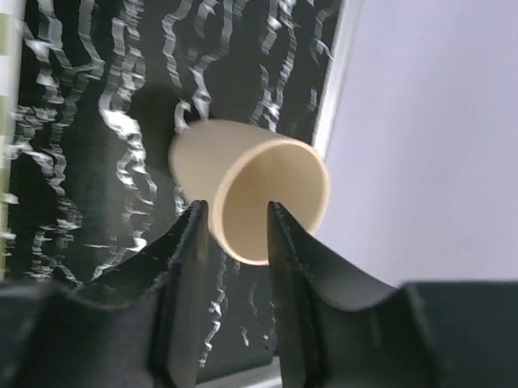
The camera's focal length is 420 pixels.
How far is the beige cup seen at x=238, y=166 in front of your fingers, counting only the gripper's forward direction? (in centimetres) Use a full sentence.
The along-axis distance from the fingertips to the beige cup seen at x=238, y=166 works out to 6 centimetres.

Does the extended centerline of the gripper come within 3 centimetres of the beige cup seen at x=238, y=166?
No

